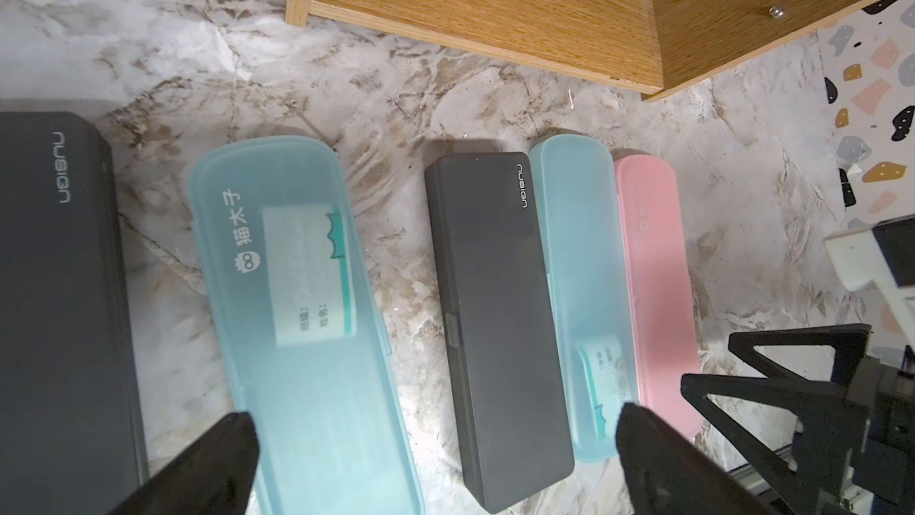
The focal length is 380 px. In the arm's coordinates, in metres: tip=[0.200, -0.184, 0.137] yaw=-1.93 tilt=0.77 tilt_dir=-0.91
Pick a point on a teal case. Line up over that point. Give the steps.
Teal case: at (296, 315)
Where the gripper would land: (340, 355)
Gap right in the picture ≈ -0.022 m
Gap up in the picture ≈ 0.019 m
Picture right, in the arm's axes = (cos(yaw), sin(yaw)) = (cos(-1.93), sin(-1.93)) = (-0.352, -0.936)
Picture up, in the arm's axes = (-sin(yaw), cos(yaw)) = (0.936, -0.352)
Move = gap right × picture right + gap up × picture up = -0.022 × (-0.352, -0.936) + 0.019 × (0.936, -0.352) = (0.026, 0.014) m
Goal = tip + move = (0.200, -0.184) + (0.026, 0.014) = (0.226, -0.170) m
Length of the move = √(0.026² + 0.014²) = 0.030 m
Already lined up (within 0.02 m)? 0.030 ≥ 0.02, so no
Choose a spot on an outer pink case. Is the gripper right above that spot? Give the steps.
Outer pink case: at (654, 240)
Where the gripper would land: (340, 355)
Gap right in the picture ≈ 0.255 m
Gap up in the picture ≈ 0.066 m
Picture right, in the arm's axes = (cos(yaw), sin(yaw)) = (cos(-1.93), sin(-1.93)) = (-0.352, -0.936)
Picture up, in the arm's axes = (-sin(yaw), cos(yaw)) = (0.936, -0.352)
Move = gap right × picture right + gap up × picture up = 0.255 × (-0.352, -0.936) + 0.066 × (0.936, -0.352) = (-0.028, -0.262) m
Goal = tip + move = (0.200, -0.184) + (-0.028, -0.262) = (0.172, -0.446) m
Length of the move = √((-0.028)² + (-0.262)²) = 0.263 m
Lined up (within 0.02 m)? 0.263 ≥ 0.02, so no
